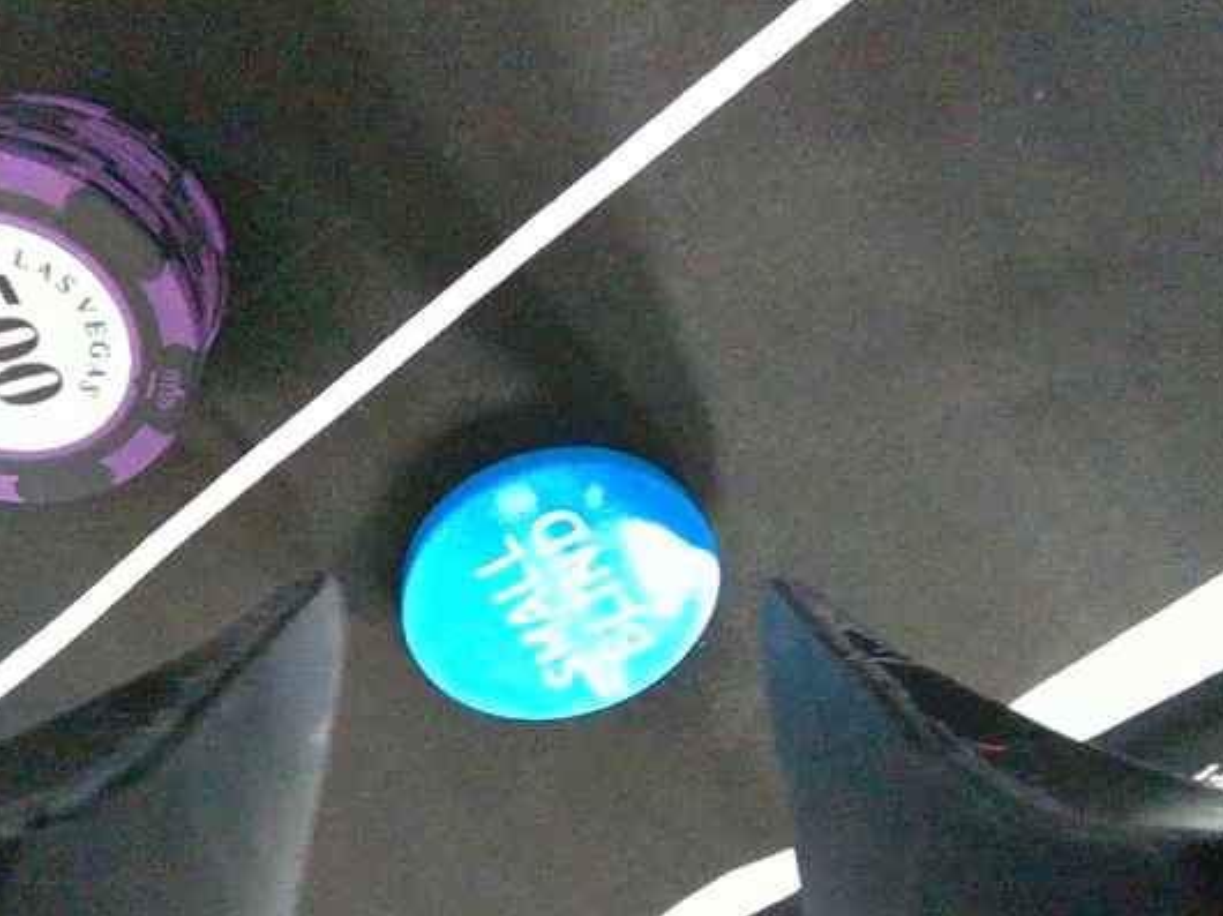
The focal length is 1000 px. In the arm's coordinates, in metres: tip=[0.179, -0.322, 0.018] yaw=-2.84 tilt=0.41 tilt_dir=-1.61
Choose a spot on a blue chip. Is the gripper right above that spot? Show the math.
Blue chip: at (564, 554)
Where the gripper would land: (541, 578)
Offset right in the image ≈ 0.004 m
Offset up in the image ≈ 0.004 m
Image right, in the arm's axes = (cos(yaw), sin(yaw)) = (cos(-2.84), sin(-2.84)) = (-0.955, -0.297)
Image up, in the arm's axes = (-sin(yaw), cos(yaw)) = (0.297, -0.955)
Move = offset right · image right + offset up · image up = 0.004 · (-0.955, -0.297) + 0.004 · (0.297, -0.955) = (-0.003, -0.005) m
New position = tip + move = (0.179, -0.322) + (-0.003, -0.005) = (0.176, -0.327) m
Distance to move = √((-0.003)² + (-0.005)²) = 0.006 m
Lined up (within 0.02 m)? 0.006 < 0.02, so yes
